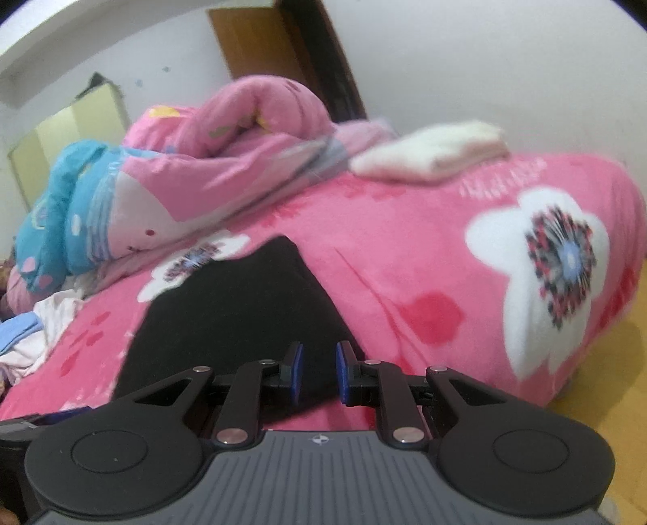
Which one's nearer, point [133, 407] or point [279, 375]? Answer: point [133, 407]
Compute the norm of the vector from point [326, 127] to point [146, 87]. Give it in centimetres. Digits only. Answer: 225.7
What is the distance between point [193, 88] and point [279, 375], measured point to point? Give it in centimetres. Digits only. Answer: 278.9
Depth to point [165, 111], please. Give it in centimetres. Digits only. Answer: 71.8
